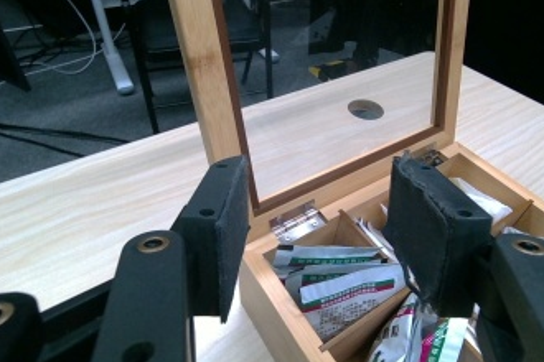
If y increases upward from the bottom of the image, is the y of the lid minus the y of the hinge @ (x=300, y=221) positive or negative? Positive
Using top-left origin pixel coordinates, which of the hinge or the lid has the minimum vertical coordinate? The lid
